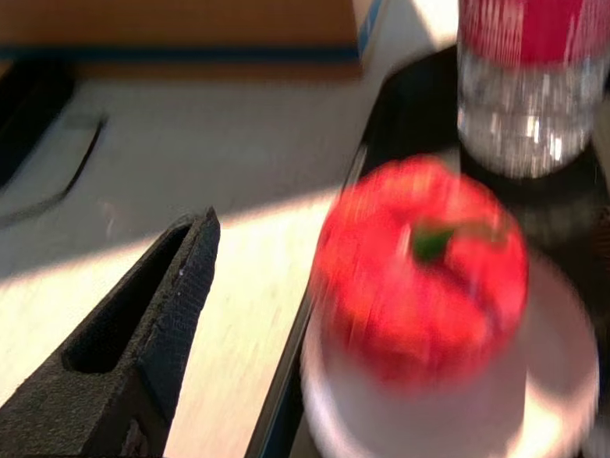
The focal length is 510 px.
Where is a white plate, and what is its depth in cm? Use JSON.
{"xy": [469, 443], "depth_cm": 17.8}
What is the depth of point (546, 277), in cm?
20.8
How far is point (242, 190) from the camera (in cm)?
27.3
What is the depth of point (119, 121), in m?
0.32
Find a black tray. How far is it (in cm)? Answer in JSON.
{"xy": [558, 205], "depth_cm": 23.8}
